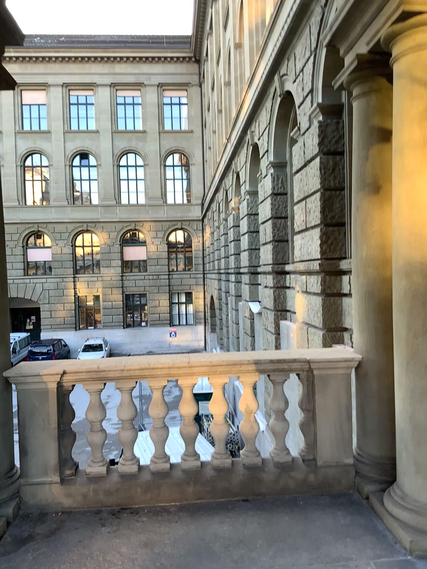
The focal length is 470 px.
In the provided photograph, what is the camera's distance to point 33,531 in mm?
2990

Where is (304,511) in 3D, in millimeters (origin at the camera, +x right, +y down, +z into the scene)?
(620, 1569, 3178)

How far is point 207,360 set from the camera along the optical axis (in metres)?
3.37

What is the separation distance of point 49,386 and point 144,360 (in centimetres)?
67

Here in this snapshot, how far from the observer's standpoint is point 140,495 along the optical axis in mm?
3297

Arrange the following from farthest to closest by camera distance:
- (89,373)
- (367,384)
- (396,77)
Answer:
1. (367,384)
2. (89,373)
3. (396,77)

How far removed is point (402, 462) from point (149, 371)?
5.72 ft

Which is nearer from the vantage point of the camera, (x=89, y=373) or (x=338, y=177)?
(x=89, y=373)

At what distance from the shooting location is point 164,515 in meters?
3.17

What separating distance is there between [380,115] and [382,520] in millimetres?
2728

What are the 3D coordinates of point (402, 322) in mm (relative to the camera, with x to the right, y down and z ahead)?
(1109, 257, 2756)

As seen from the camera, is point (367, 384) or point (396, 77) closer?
point (396, 77)

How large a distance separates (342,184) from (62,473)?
9.69ft

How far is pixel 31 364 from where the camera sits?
3416 mm

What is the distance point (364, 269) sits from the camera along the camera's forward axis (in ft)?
11.7

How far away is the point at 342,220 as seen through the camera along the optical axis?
3.61 m

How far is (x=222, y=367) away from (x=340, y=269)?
1.19m

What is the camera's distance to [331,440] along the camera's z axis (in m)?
3.45

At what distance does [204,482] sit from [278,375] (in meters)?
0.92

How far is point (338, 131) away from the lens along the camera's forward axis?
11.8 feet

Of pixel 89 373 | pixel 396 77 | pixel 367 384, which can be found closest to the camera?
pixel 396 77

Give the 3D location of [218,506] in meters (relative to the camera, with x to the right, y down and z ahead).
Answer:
(0.04, 1.58, 3.26)

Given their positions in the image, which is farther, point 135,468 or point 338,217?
point 338,217
